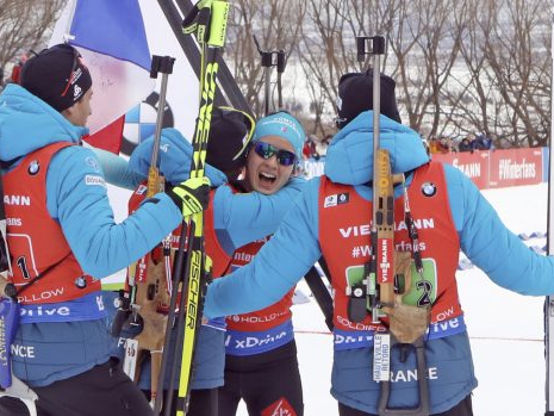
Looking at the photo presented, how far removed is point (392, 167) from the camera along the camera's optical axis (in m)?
3.00

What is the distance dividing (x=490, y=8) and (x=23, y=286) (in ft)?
141

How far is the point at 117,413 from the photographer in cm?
314

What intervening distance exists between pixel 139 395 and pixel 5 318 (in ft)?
1.47

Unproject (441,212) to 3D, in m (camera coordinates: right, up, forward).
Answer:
(0.44, -0.01, 2.94)

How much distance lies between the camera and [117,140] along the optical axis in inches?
218

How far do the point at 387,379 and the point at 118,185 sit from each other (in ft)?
5.49

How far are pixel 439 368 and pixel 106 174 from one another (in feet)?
5.61

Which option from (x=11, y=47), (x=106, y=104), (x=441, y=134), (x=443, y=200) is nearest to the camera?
(x=443, y=200)

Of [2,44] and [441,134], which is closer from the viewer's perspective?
[2,44]

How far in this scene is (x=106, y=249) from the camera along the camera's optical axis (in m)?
2.90

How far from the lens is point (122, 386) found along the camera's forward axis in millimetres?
3194

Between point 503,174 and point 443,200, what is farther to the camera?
point 503,174

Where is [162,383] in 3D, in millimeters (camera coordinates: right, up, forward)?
(-359, -549, 3448)

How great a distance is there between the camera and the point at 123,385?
3.20 meters

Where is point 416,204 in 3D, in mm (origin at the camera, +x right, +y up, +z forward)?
(372, 10, 2941)

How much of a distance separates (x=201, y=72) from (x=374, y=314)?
41.3 inches

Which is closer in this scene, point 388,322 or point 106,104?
point 388,322

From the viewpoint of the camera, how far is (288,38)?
41.8 m

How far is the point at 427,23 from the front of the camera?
43080mm

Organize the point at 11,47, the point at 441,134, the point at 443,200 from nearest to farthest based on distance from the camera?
the point at 443,200 → the point at 11,47 → the point at 441,134

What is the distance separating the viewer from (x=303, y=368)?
23.6 ft

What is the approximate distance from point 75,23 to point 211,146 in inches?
73.2
